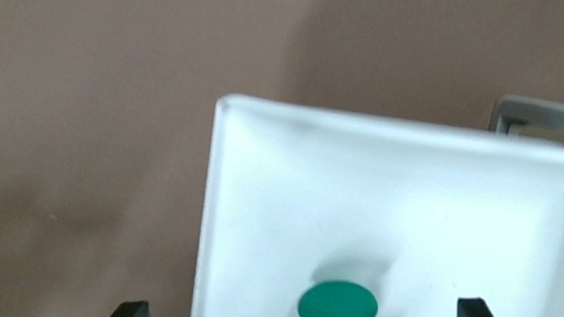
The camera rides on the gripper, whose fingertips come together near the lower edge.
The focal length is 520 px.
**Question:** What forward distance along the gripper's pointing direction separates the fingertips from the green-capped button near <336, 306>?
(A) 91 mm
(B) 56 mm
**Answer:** A

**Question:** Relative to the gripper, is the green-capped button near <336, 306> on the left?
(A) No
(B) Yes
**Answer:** A

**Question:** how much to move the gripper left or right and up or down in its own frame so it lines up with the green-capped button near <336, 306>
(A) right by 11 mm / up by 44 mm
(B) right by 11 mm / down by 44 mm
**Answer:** B

